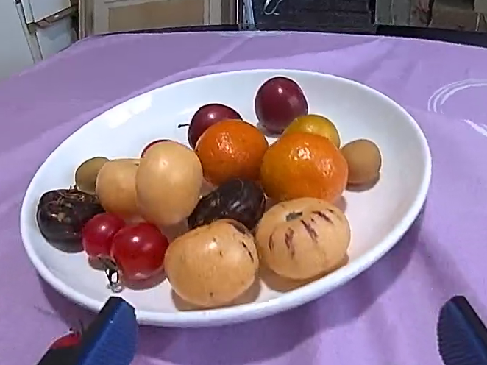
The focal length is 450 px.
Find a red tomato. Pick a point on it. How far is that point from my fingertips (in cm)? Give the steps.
Where the fingertips would meet: pixel (289, 310), depth ≈ 12.9 cm
Red tomato: pixel (139, 247), depth ≈ 21.8 cm
Forward = object depth - fingertip depth = 21.8 - 12.9 = 8.9 cm
Right of the fingertips ≈ -7.5 cm
Down from the fingertips ≈ -0.5 cm
Total distance = √(forward² + right² + down²) = √(8.9² + (-7.5)² + (-0.5)²) = 11.6 cm
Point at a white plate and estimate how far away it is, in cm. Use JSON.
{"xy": [372, 118], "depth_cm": 31.4}
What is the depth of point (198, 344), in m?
0.205
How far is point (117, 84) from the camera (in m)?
0.504
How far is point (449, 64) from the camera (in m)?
0.456
